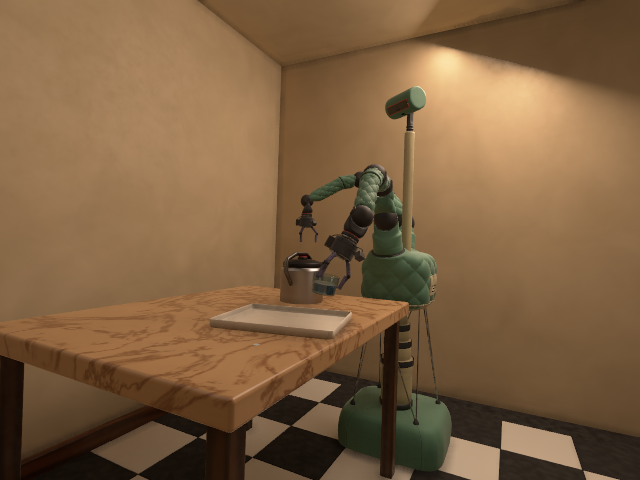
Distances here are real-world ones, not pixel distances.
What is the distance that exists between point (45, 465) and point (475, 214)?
2.66 metres

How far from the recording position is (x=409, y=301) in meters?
1.77

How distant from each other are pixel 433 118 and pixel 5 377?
2.63 m

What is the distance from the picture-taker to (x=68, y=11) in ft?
5.51

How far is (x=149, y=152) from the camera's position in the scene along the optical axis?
6.814ft

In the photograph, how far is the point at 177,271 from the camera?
227.7 cm

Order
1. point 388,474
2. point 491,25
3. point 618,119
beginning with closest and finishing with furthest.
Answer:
point 388,474, point 618,119, point 491,25

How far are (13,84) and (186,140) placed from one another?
905 millimetres

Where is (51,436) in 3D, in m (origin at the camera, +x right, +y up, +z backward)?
(-1.209, -0.885, -1.668)

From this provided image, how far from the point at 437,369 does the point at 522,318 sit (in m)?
0.66

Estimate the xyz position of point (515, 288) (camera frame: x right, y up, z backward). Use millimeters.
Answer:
(1255, -311, -2378)

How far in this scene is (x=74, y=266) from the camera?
173.6 centimetres

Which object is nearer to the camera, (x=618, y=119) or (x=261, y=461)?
(x=261, y=461)

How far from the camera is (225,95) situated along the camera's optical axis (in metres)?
2.61

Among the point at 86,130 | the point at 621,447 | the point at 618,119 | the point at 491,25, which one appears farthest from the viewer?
the point at 491,25

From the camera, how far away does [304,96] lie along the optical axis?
3.11m

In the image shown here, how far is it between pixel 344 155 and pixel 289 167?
20.21 inches

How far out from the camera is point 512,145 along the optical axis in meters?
2.40

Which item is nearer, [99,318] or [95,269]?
[99,318]

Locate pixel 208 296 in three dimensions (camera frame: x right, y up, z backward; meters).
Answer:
(-0.502, -0.254, -1.667)

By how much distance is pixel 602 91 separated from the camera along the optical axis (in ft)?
7.18

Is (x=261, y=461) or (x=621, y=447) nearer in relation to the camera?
(x=261, y=461)

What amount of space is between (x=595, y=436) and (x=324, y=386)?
1620 mm
